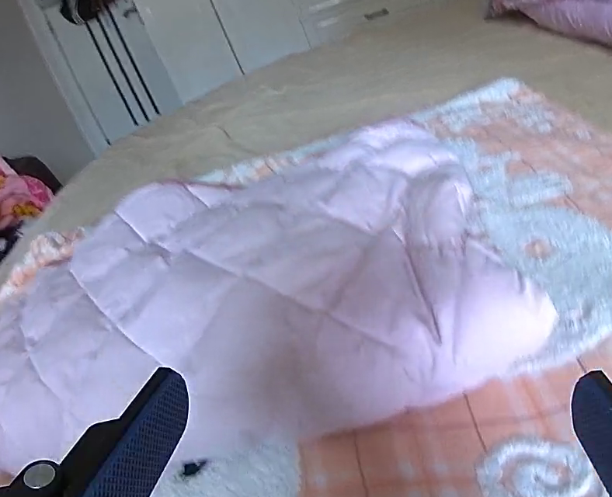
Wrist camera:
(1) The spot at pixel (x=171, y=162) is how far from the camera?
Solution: Roughly 1001 millimeters from the viewpoint.
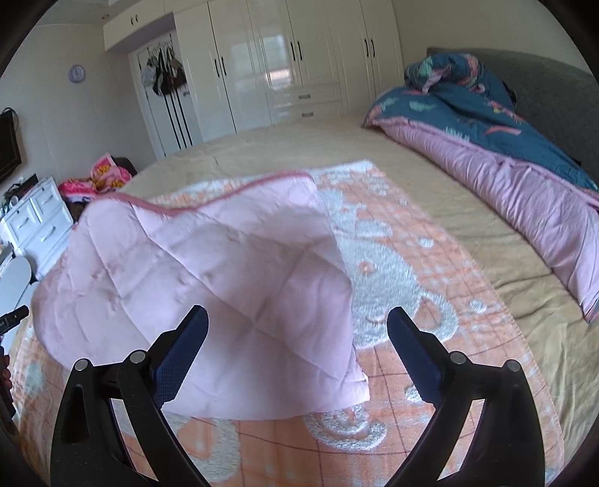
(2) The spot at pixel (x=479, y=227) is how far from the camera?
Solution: Roughly 321 millimeters from the viewpoint.
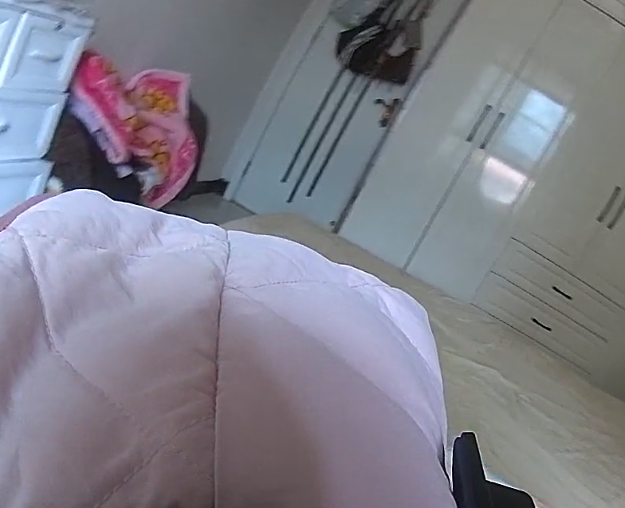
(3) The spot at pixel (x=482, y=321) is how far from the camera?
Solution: Roughly 1502 millimeters from the viewpoint.
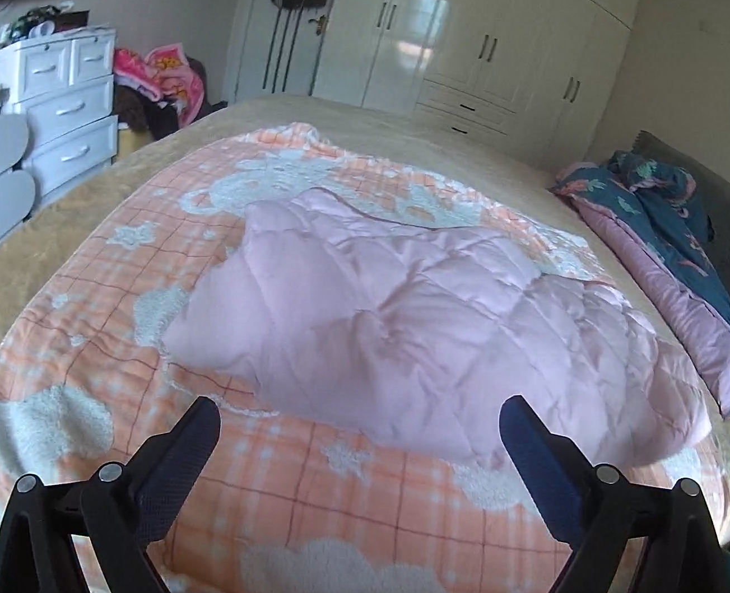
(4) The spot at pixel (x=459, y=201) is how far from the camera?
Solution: Roughly 737 millimeters from the viewpoint.
